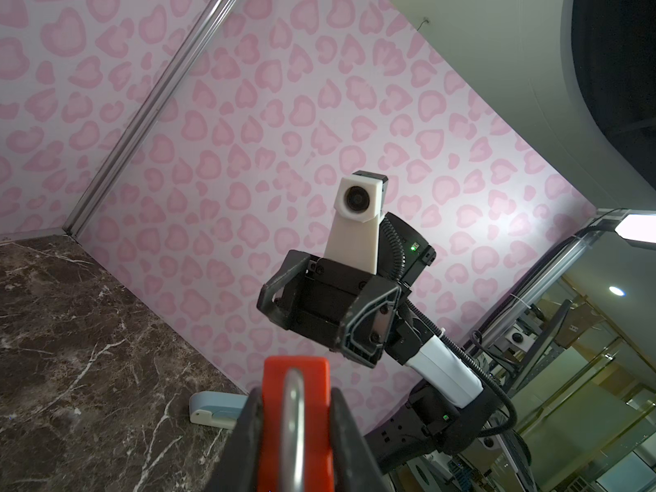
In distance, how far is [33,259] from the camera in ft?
1.642

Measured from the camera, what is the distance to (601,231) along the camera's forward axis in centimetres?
74.9

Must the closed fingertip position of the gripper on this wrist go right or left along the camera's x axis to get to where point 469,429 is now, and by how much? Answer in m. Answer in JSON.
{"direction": "right", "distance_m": 0.209}

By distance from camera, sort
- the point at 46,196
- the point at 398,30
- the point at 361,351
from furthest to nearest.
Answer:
the point at 398,30, the point at 46,196, the point at 361,351

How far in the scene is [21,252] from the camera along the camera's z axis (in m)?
0.488

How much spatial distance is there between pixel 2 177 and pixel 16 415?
39.6 cm

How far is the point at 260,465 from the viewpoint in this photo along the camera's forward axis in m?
0.071

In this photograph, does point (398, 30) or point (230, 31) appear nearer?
point (230, 31)

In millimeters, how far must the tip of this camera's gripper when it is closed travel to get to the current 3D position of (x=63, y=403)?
516

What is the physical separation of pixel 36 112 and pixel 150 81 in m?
0.248

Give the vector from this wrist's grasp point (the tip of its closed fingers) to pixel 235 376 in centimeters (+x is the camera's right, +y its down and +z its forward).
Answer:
(-26.5, 30.9, 69.2)

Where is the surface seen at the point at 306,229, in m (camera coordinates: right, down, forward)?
(-0.064, -0.042, 0.749)

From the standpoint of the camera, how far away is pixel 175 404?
525 mm

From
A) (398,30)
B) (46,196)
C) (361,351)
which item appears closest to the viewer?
(361,351)

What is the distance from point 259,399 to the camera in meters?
0.083

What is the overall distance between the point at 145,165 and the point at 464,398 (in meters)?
0.827

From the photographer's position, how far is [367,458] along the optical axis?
6.5 cm

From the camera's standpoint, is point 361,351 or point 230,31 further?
point 230,31

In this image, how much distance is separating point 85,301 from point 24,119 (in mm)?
338

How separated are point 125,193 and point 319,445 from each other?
0.839 m

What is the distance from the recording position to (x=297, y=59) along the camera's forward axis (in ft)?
2.227

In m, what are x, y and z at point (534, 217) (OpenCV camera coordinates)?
(0.520, -0.070, 0.782)

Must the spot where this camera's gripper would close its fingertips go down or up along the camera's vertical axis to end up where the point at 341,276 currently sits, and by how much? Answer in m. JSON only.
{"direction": "up", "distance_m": 0.026}

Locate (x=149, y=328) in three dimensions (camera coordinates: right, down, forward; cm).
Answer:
(-43.2, 18.7, 61.5)

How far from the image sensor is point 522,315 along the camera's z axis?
0.801m

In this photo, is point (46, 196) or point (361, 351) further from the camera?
point (46, 196)

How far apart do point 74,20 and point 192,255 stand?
19.60 inches
